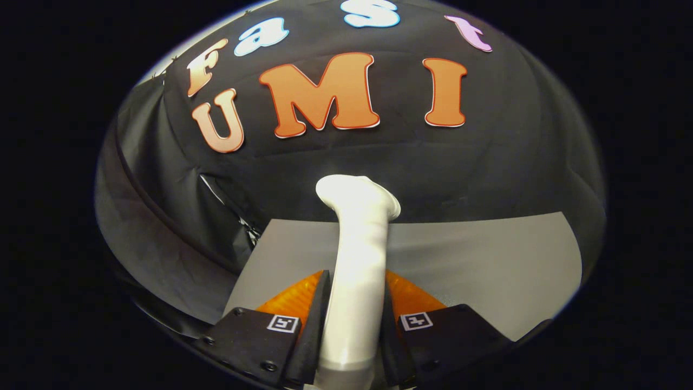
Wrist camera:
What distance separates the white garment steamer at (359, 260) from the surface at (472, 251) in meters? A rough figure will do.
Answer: ~0.15 metres
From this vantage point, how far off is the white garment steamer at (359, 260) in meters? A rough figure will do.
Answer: ~0.12 metres
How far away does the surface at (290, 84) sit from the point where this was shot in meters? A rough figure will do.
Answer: ~0.42 metres
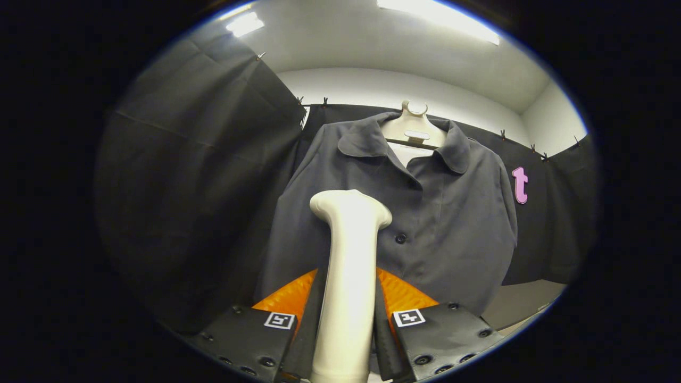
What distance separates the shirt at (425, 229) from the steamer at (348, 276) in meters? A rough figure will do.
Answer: ~0.19 metres
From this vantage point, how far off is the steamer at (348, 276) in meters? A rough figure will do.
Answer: ~0.10 metres
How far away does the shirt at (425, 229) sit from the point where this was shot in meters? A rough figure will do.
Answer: ~0.25 metres
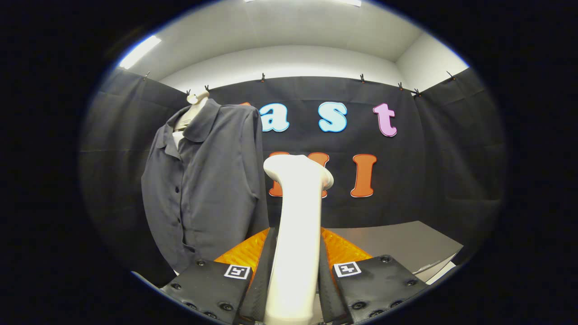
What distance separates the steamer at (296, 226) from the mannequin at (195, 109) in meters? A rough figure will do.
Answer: ~0.48 metres
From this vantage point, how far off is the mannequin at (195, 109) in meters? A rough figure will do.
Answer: ~0.36 metres
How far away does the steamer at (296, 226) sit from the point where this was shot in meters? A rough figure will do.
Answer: ~0.11 metres
